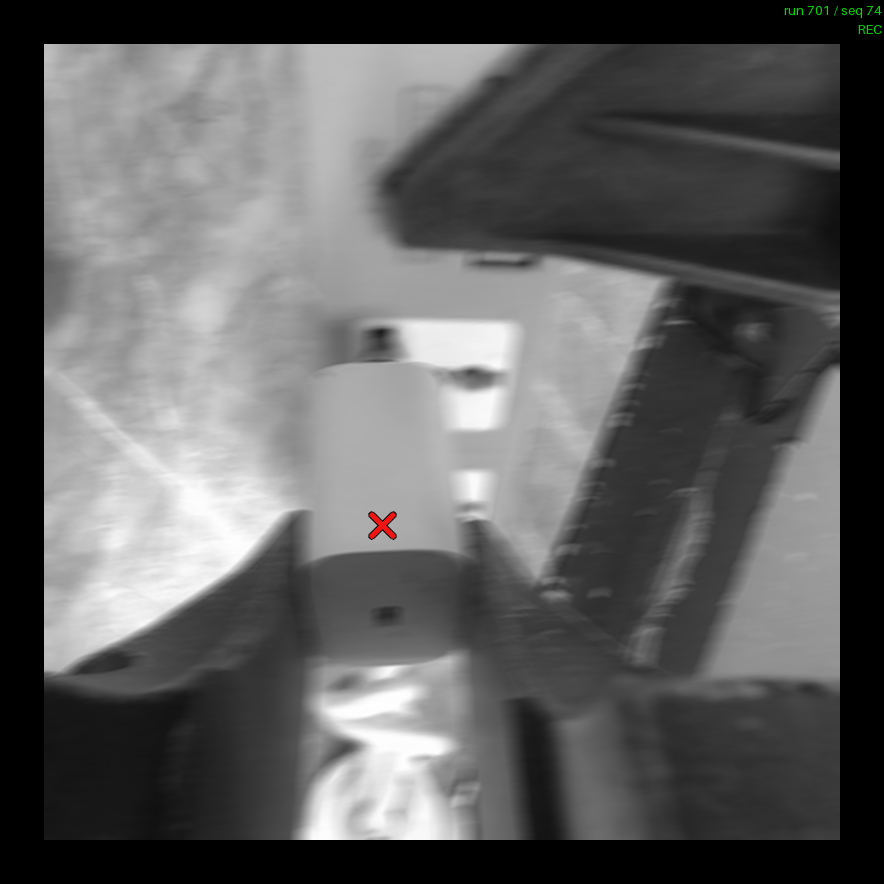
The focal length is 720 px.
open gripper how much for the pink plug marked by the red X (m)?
Probably around 0.025 m.
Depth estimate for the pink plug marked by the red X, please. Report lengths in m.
0.111 m from the camera.
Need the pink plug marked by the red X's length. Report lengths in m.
About 0.054 m, I think.
